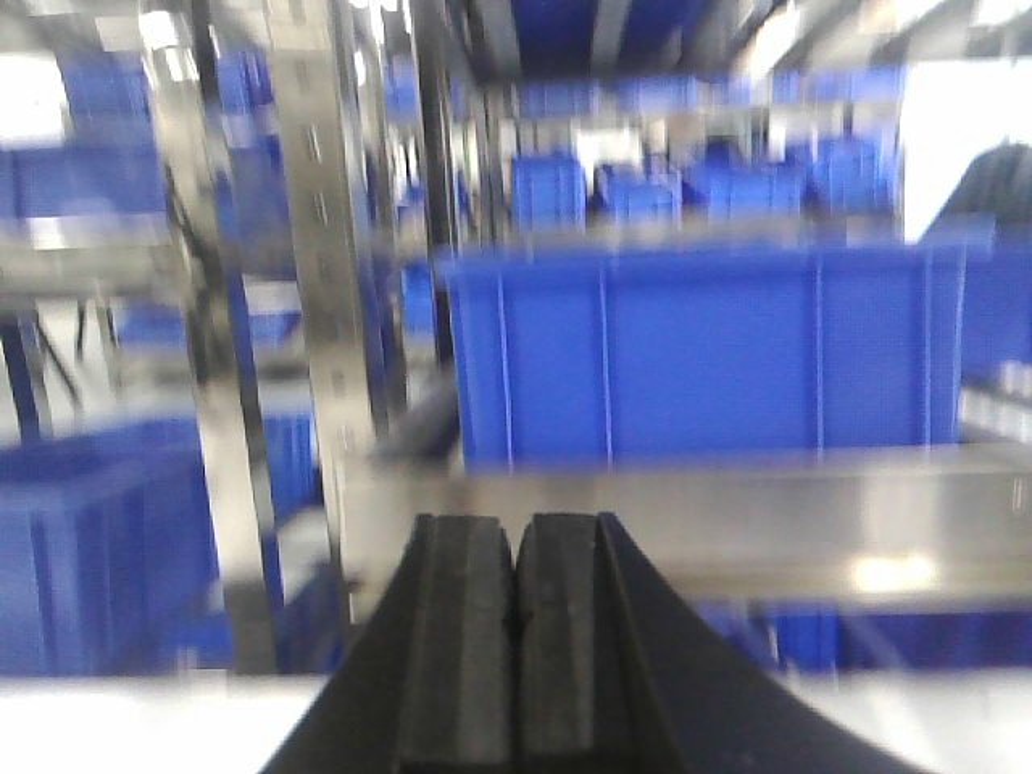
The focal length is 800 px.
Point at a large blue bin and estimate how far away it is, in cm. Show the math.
Position in the image: (618, 358)
Endpoints: (456, 358), (957, 351)
Apparent size = √((957 − 456)² + (358 − 351)²) = 501 px
Physical size ≈ 32.6 cm
Distance from the camera = focal length × physical size / apparent size = 800 × 32.6 / 501 = 52.1 cm
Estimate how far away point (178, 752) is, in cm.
52.1
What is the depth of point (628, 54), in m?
1.281
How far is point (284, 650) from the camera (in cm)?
70.0
